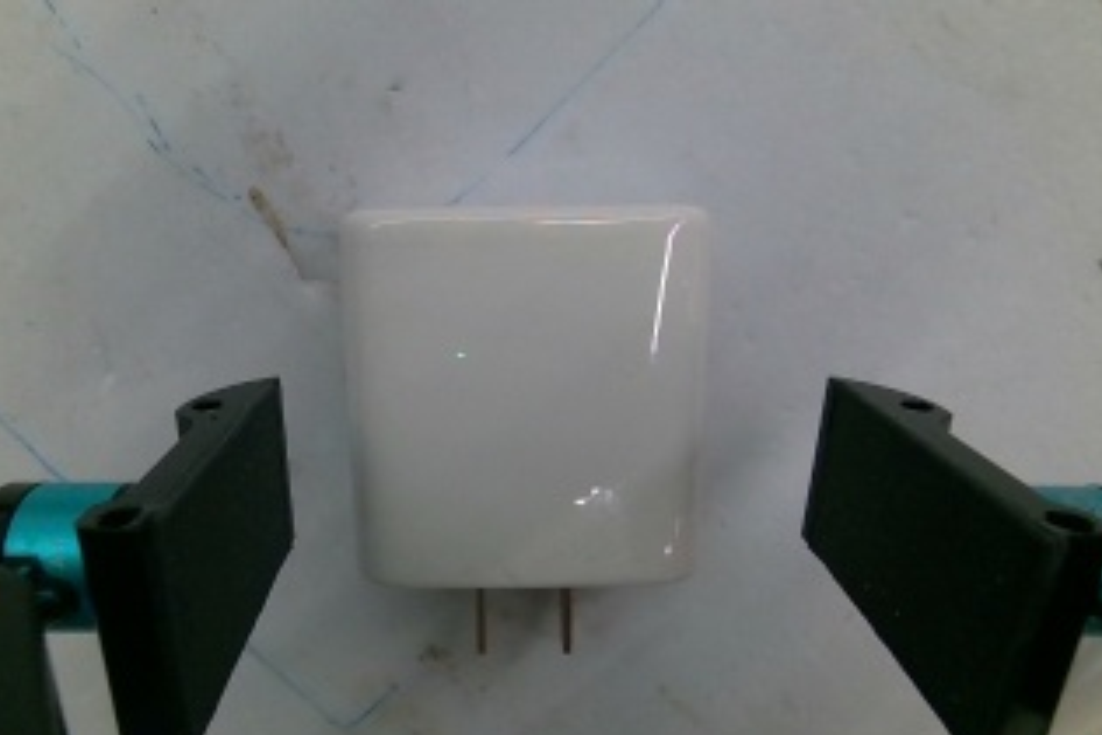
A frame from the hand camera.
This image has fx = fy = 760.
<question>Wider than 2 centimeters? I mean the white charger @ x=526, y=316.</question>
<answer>yes</answer>
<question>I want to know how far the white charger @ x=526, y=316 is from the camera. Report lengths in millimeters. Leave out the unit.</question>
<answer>94</answer>
